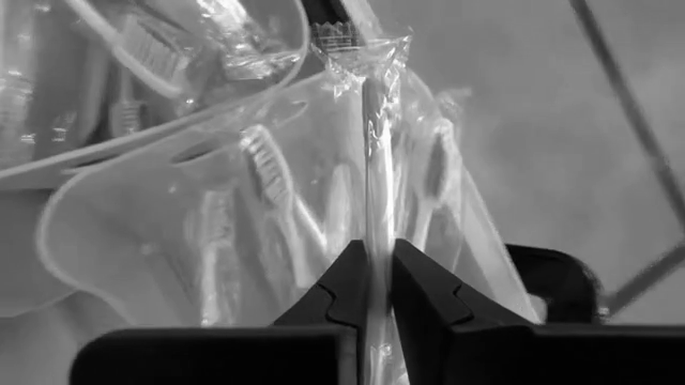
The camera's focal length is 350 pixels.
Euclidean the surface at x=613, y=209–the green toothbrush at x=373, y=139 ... 160.9 centimetres
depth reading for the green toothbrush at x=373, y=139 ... 11.3 centimetres
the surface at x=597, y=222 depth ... 132.2 centimetres
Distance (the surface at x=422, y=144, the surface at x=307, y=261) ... 5.8 centimetres
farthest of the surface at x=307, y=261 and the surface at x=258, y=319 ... the surface at x=258, y=319
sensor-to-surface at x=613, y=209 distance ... 134.6 centimetres
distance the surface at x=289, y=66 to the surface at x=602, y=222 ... 158.3 centimetres
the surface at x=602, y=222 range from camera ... 132.9 centimetres
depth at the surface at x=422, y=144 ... 11.6 centimetres
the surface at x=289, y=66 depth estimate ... 11.3 centimetres
